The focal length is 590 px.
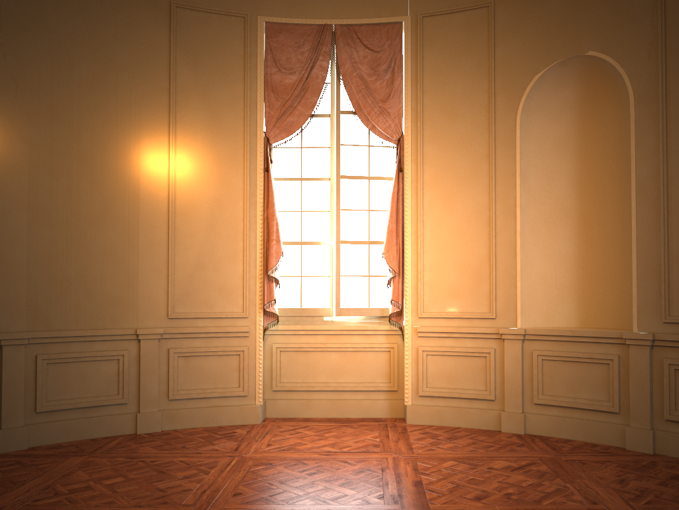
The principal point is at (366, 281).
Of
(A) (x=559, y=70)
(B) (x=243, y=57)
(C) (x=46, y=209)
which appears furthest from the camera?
(B) (x=243, y=57)

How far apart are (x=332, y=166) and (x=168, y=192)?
155 cm

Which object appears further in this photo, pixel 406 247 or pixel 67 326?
pixel 406 247

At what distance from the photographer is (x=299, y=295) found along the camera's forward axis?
5689 millimetres

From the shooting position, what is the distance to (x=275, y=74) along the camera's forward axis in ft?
18.0

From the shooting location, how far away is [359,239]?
5626 millimetres

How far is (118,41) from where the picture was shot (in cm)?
501

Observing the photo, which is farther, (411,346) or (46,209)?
(411,346)

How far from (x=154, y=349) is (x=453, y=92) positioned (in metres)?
3.49

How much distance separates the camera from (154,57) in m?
5.16

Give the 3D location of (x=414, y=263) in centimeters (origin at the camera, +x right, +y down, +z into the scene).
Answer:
(44, -17, 541)

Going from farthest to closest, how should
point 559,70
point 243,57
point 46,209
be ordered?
point 243,57, point 559,70, point 46,209

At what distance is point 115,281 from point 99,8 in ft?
7.51

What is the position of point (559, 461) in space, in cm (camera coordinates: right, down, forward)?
(136, 126, 415)

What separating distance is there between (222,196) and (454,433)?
9.62ft

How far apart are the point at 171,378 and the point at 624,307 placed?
391 centimetres

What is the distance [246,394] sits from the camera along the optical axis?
5343 millimetres

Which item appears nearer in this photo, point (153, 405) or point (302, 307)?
point (153, 405)

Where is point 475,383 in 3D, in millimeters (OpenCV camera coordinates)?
(961, 896, 5212)

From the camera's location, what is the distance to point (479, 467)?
13.1 ft

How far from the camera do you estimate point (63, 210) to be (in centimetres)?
474

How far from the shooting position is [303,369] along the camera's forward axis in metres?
5.67

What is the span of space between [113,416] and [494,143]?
4.01 metres
